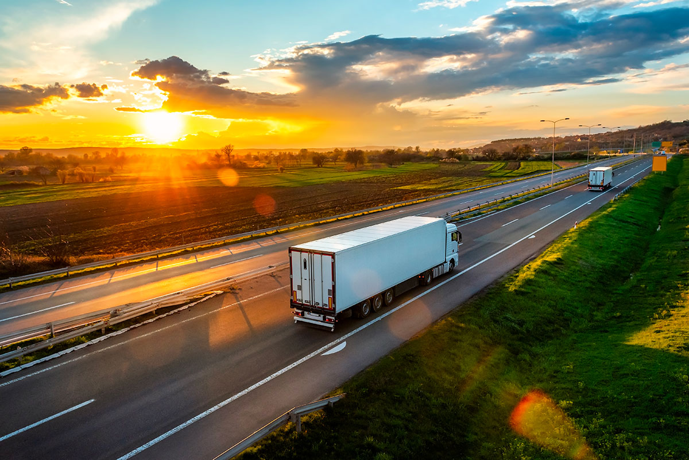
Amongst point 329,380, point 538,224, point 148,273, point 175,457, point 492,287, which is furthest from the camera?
point 538,224

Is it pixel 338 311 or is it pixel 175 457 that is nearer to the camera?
pixel 175 457

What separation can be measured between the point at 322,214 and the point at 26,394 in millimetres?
45062

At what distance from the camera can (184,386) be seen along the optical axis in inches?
519

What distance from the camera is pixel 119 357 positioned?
50.2 feet

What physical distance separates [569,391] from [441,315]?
258 inches

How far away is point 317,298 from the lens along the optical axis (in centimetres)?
1681

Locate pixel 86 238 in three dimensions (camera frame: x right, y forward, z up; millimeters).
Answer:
(-29738, 45781, -1028)

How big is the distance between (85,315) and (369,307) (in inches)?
498

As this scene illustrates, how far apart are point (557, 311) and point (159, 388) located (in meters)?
19.0

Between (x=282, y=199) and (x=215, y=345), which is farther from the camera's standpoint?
(x=282, y=199)

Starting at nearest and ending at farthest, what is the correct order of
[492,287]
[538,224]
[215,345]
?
[215,345] → [492,287] → [538,224]

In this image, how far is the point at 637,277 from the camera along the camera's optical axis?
1062 inches

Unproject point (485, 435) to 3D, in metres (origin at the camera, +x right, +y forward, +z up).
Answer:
(4.04, 11.36, -5.88)

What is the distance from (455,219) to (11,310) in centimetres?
3885

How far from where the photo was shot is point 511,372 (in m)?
15.0

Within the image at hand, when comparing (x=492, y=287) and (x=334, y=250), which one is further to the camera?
(x=492, y=287)

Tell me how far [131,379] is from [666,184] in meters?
95.2

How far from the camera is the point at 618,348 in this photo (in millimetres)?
16000

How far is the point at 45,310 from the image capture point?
21656 mm

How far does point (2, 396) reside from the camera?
12766 mm

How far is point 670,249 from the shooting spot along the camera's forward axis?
104ft

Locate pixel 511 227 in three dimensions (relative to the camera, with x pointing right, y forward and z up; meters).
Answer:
(16.80, 39.94, 0.20)
